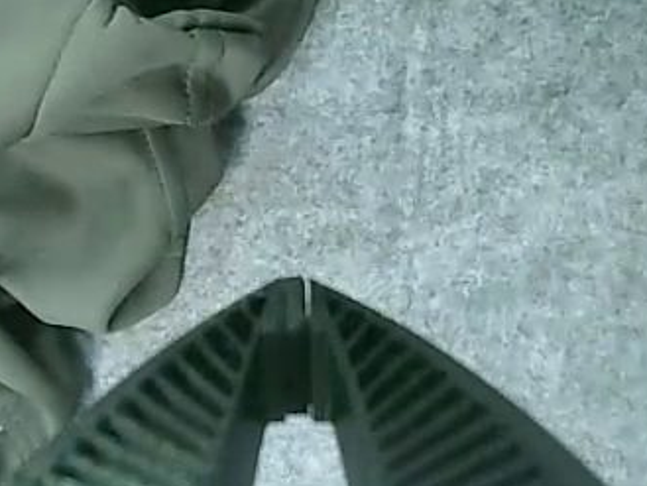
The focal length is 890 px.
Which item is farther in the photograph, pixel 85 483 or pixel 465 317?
pixel 465 317

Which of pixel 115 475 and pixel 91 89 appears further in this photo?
pixel 91 89

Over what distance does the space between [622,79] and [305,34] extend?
0.075 metres

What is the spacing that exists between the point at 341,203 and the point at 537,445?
0.124 meters

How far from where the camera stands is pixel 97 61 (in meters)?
0.170

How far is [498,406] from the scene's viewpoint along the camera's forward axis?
0.106 metres

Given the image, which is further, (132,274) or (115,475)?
(132,274)

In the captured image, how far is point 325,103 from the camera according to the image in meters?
0.213

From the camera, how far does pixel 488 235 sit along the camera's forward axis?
0.213 m

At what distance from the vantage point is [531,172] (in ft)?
0.682

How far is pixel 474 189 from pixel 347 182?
1.21 inches

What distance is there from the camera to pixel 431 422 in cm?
10.4

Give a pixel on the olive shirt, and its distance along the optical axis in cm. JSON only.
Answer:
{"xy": [28, 34], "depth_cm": 17.0}

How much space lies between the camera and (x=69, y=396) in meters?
0.222

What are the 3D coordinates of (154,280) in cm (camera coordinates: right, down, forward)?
(-4.0, 0.9, 21.6)

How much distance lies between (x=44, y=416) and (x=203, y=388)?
12.3 cm

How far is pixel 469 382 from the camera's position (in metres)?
0.111

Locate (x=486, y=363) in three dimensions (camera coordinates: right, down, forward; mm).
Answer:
(40, 29, 221)
